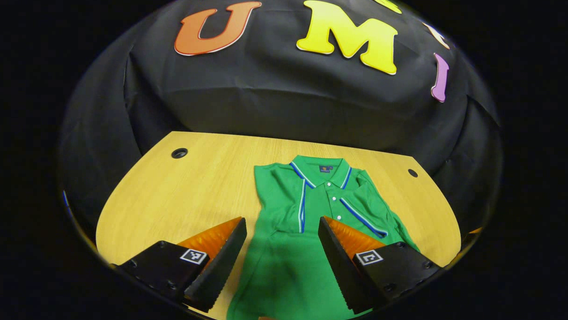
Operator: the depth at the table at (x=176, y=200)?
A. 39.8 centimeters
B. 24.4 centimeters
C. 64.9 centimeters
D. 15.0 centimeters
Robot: B
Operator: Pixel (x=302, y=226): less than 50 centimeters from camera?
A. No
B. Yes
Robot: B
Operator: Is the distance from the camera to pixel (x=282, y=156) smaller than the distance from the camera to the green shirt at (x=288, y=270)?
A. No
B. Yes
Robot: A
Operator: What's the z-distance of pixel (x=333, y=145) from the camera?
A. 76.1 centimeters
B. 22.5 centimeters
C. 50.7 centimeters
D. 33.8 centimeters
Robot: C
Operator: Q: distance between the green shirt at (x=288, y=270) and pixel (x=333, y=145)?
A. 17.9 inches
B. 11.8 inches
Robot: A
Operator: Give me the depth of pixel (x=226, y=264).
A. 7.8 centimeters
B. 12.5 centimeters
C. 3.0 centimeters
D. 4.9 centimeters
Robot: A
